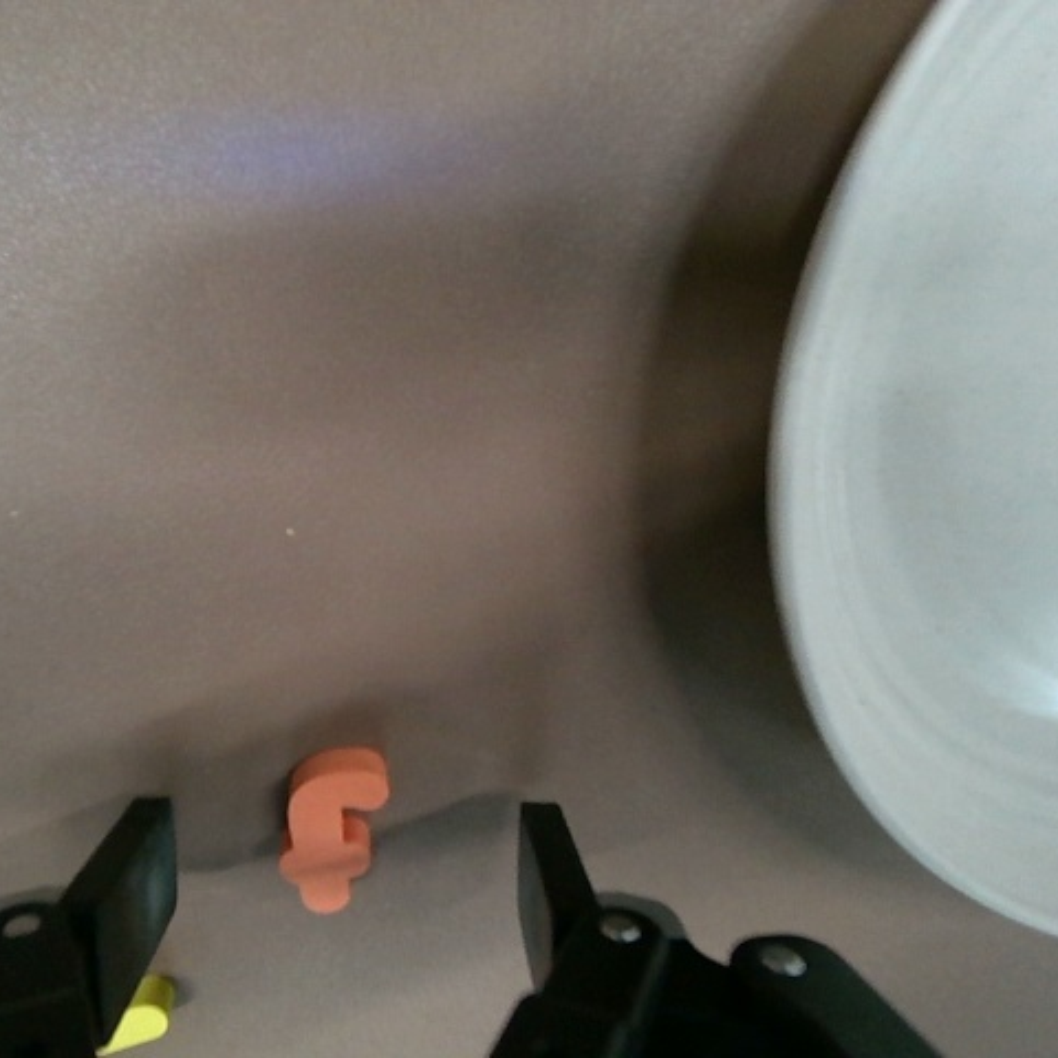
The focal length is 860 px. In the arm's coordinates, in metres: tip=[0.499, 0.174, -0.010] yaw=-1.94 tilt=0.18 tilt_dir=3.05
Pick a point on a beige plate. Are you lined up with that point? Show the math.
Beige plate: pixel (957, 508)
Going straight down, the gripper lands at: (352, 842)
Error right in the image ≈ 0.104 m
Error up in the image ≈ 0.067 m
Image right, in the arm's axes = (cos(yaw), sin(yaw)) = (cos(-1.94), sin(-1.94)) = (-0.361, -0.933)
Image up, in the arm's axes = (-sin(yaw), cos(yaw)) = (0.933, -0.361)
Move = error right × image right + error up × image up = 0.104 × (-0.361, -0.933) + 0.067 × (0.933, -0.361) = (0.025, -0.121) m
Goal = tip + move = (0.499, 0.174) + (0.025, -0.121) = (0.524, 0.053) m
Length of the move = √(0.025² + (-0.121)²) = 0.124 m
Lined up (within 0.02 m)? 0.124 ≥ 0.02, so no
